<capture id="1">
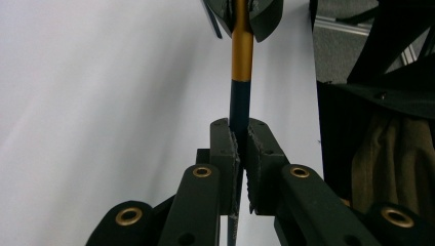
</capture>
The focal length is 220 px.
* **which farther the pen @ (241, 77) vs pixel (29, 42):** pixel (29, 42)
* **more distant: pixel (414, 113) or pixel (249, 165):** pixel (414, 113)
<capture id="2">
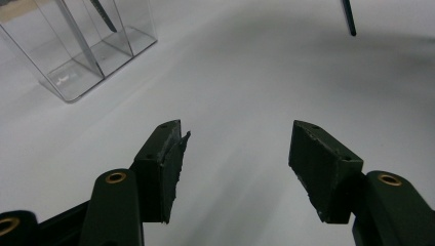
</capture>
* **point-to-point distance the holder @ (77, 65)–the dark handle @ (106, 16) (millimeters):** 53
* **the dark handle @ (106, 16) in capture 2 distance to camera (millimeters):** 203
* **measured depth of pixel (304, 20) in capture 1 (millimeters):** 289
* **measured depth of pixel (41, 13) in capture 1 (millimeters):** 261
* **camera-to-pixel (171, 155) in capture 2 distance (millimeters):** 80
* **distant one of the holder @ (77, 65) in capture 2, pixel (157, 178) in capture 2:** holder @ (77, 65) in capture 2
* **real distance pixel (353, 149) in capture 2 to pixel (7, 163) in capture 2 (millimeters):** 297
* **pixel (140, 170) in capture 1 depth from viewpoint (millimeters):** 187
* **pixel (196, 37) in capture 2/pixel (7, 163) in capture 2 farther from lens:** pixel (196, 37) in capture 2
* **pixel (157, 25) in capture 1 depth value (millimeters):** 265
